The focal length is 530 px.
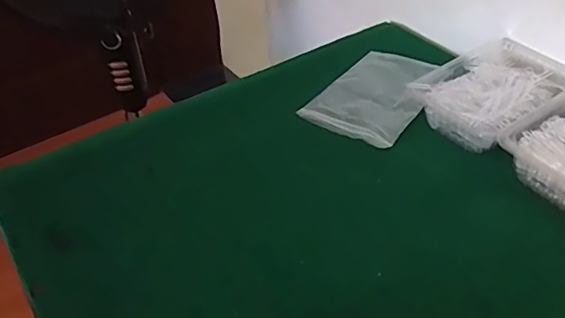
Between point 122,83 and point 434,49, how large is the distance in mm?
631

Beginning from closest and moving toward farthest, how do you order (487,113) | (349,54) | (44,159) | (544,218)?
1. (544,218)
2. (487,113)
3. (44,159)
4. (349,54)

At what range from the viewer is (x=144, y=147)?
63.0 centimetres

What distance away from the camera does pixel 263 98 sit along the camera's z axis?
2.211 feet

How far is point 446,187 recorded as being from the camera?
56.3 cm

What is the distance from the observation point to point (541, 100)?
590mm

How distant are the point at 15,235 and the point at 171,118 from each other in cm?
21.5

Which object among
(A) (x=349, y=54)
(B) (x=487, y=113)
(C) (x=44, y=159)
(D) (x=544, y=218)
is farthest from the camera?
(A) (x=349, y=54)

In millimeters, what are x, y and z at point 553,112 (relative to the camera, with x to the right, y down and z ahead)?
(293, -50, 564)

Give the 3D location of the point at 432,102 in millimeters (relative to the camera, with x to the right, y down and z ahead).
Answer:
(175, -65, 611)

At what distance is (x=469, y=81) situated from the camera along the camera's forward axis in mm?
617

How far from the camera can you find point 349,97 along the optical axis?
2.225 feet

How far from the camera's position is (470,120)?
1.869 feet

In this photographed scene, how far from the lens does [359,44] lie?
785mm

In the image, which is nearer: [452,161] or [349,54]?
[452,161]

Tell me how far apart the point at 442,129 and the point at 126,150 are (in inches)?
14.55

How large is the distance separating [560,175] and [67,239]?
1.599 feet

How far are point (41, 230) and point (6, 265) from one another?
996mm

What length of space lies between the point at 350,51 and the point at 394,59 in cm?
6.5

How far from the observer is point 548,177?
1.681 feet

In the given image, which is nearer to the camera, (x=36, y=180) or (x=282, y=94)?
(x=36, y=180)

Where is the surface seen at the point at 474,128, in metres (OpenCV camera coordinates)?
(0.206, -0.033, 0.560)

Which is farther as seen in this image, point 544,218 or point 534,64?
point 534,64
